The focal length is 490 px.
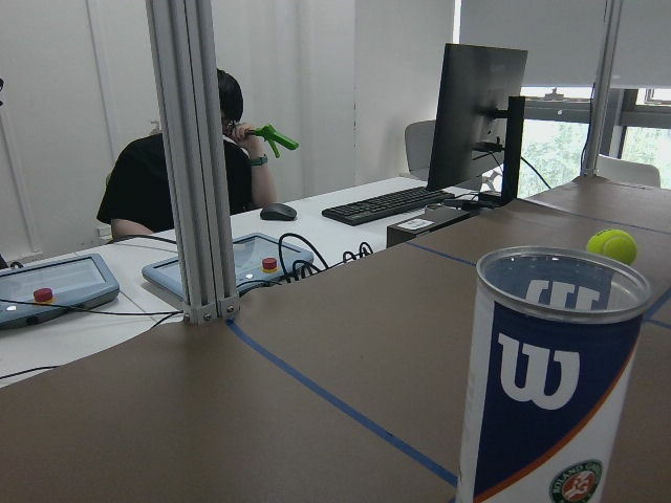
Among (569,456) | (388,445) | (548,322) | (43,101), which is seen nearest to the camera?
(548,322)

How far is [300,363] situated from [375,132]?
2.149m

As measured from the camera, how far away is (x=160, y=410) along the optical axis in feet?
1.530

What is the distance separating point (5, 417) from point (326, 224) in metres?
0.945

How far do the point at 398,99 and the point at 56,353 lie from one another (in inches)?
87.82

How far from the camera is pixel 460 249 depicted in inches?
33.54

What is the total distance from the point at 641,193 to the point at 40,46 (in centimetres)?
226.6

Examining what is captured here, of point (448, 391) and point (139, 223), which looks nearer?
point (448, 391)

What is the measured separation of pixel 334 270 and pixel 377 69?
193.0 cm

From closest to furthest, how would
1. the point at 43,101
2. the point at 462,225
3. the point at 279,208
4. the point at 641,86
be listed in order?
the point at 462,225
the point at 279,208
the point at 43,101
the point at 641,86

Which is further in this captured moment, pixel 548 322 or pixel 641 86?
pixel 641 86

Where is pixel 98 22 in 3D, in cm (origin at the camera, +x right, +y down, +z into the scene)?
(-103.1, -100.3, 210.4)

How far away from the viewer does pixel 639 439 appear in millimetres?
421

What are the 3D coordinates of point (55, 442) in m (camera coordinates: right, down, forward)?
(-0.247, 0.167, 0.426)

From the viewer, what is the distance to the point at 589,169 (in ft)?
4.471

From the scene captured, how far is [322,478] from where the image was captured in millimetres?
387

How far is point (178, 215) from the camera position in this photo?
564 millimetres

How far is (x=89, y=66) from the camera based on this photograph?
2.150 meters

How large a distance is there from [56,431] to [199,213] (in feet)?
0.864

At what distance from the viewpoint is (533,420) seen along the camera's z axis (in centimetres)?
22.2

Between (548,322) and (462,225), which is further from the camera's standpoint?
(462,225)

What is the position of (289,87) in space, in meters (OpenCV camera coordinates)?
(-0.246, -0.892, 2.615)

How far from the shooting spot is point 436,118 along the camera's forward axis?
105.8 centimetres
